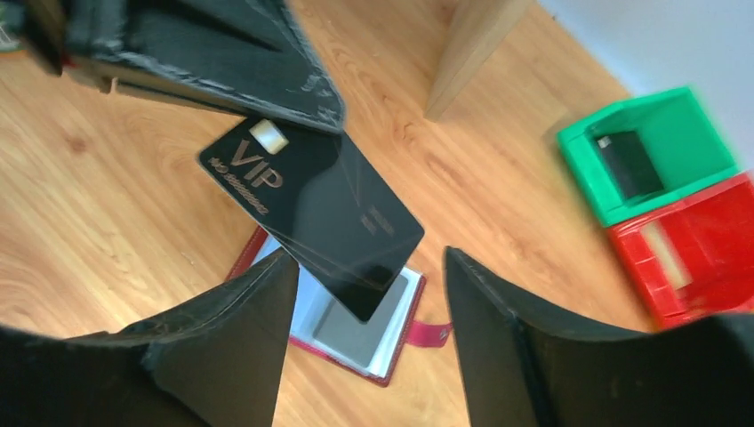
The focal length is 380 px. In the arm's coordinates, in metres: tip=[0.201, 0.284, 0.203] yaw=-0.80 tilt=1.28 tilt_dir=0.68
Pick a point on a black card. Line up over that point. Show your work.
Black card: pixel (312, 191)
Where the gripper would land: (357, 257)
Error right in the image ≈ -0.021 m
Error up in the image ≈ 0.022 m
Image right, in the arm's axes = (cos(yaw), sin(yaw)) = (cos(-0.80), sin(-0.80)) = (0.697, -0.717)
Image up, in the arm's axes = (-sin(yaw), cos(yaw)) = (0.717, 0.697)
Move = error right × image right + error up × image up = -0.021 × (0.697, -0.717) + 0.022 × (0.717, 0.697) = (0.001, 0.030) m
Target = tip + move = (0.201, 0.284) + (0.001, 0.030) = (0.202, 0.314) m
Distance to move = √(0.001² + 0.030²) = 0.030 m
Lined up already (within 0.02 m)? 0.030 ≥ 0.02, so no
